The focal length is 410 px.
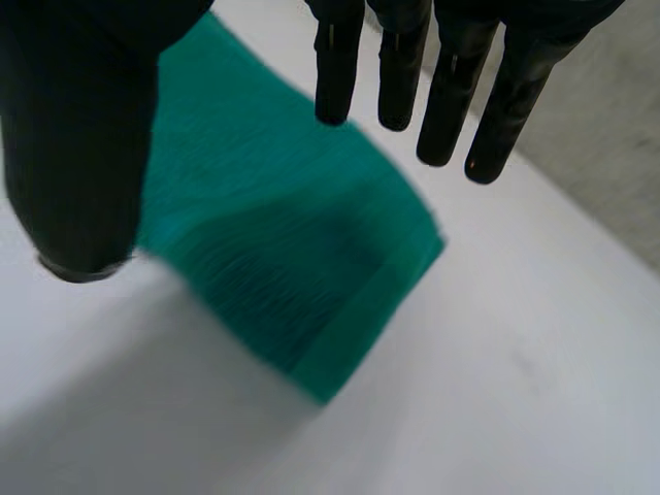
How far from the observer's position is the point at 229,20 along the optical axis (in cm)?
38.8

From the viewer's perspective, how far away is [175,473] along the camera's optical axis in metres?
0.140

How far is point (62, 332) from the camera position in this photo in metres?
0.151

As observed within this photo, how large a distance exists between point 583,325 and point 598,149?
11.88 inches

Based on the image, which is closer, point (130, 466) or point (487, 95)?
point (130, 466)

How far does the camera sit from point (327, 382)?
0.191 metres

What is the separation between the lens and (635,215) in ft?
1.748

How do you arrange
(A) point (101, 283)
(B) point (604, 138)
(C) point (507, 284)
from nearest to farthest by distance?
(A) point (101, 283)
(C) point (507, 284)
(B) point (604, 138)

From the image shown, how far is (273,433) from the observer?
0.165 metres

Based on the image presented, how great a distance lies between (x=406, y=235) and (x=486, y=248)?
9.3 cm

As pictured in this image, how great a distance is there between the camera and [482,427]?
220 millimetres

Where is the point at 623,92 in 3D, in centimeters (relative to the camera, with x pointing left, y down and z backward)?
(-36.4, -18.6, -49.3)

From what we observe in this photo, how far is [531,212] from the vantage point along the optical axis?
455mm

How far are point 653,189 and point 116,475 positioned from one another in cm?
63.4

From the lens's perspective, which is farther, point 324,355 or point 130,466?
point 324,355

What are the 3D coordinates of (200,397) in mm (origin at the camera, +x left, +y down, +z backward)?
(50, 61, -160)

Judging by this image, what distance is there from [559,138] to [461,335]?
42.2cm

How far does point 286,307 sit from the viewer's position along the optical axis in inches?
8.15

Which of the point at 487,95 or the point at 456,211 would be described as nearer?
the point at 456,211

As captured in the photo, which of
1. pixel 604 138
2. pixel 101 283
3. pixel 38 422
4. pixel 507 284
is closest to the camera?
pixel 38 422

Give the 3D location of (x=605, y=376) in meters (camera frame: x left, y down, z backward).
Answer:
(-0.215, 0.102, -0.310)

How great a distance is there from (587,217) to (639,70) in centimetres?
18.5
